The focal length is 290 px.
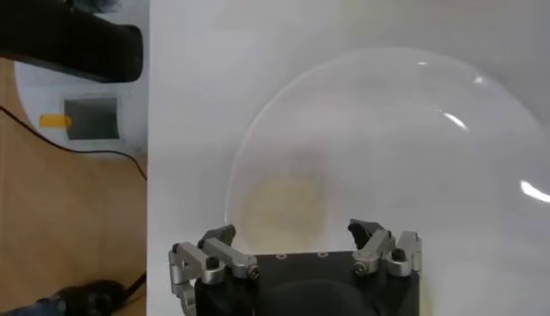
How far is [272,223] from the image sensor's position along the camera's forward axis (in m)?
0.291

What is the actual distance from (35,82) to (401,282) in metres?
1.135

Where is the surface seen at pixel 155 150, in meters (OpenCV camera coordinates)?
(-0.134, -0.012, 0.310)

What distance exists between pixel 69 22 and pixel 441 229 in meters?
0.870

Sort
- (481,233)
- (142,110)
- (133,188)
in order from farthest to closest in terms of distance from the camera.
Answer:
(133,188) → (142,110) → (481,233)

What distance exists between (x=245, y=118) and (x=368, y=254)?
0.196 metres

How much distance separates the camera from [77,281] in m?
1.072

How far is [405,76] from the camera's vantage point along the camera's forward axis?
280mm

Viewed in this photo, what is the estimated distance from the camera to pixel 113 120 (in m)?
0.858

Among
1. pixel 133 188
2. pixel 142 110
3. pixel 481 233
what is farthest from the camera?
pixel 133 188

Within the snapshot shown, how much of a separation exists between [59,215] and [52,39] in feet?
2.400

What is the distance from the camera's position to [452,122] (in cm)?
28.0

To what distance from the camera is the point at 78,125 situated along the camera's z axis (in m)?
0.863

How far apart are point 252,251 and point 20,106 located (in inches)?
51.67

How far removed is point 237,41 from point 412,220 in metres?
0.262

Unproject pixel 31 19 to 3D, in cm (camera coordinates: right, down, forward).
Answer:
(-52.9, -30.4, 60.8)

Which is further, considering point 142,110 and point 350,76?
point 142,110

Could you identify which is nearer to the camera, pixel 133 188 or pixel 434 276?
pixel 434 276

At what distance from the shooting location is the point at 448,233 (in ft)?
0.923

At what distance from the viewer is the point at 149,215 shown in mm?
306

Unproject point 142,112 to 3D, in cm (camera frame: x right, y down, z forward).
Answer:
(-40.9, -14.6, 85.3)

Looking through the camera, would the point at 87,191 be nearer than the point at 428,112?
No

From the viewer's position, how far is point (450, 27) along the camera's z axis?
295 mm
